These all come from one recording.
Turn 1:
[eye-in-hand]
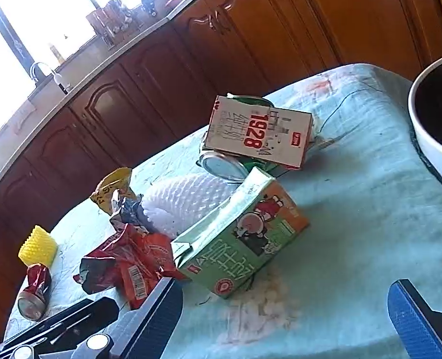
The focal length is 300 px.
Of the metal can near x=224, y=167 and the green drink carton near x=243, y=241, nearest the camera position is the green drink carton.
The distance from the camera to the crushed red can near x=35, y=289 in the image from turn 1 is 15.7 inches.
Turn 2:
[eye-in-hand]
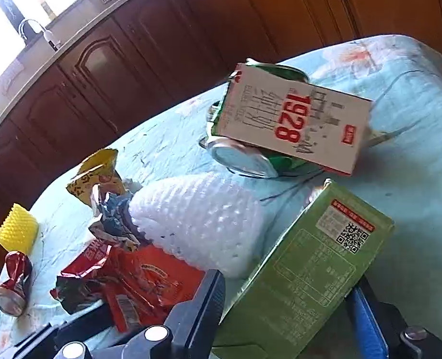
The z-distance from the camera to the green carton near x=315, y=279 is 4.0 inches.
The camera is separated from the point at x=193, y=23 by 56.2 inches.
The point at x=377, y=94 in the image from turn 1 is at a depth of 10.6 inches.
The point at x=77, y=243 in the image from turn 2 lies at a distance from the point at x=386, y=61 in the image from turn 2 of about 16.1 inches.
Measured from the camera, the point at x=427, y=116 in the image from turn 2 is 6.5 inches away.
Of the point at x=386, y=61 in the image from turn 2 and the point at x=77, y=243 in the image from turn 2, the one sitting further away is the point at x=77, y=243 in the image from turn 2.
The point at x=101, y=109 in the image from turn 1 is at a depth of 57.6 inches.
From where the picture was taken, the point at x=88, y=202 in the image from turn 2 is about 10.7 inches away.
